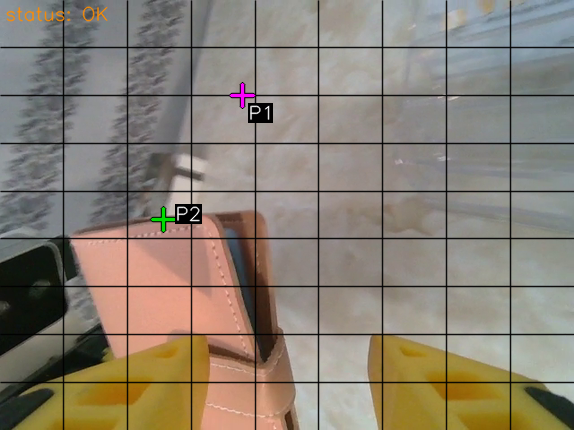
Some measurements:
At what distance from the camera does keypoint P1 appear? 48.2 cm
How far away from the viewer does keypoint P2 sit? 10.8 cm
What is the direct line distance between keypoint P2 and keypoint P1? 41.2 cm
